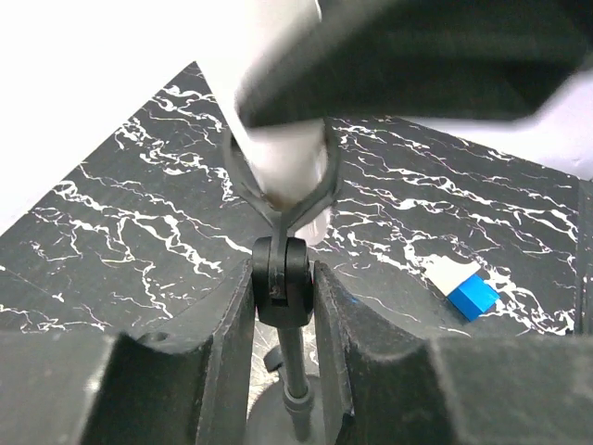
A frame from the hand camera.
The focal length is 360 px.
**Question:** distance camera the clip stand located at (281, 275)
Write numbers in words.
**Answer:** Thirteen centimetres.

